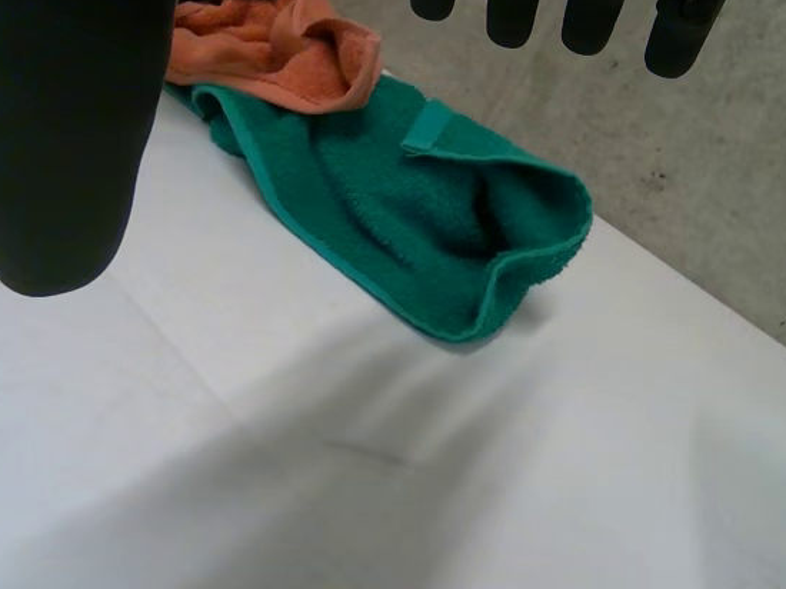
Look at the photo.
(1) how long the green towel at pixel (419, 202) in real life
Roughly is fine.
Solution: about 26 cm
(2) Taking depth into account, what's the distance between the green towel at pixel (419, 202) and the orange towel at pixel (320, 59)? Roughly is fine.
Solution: about 13 cm
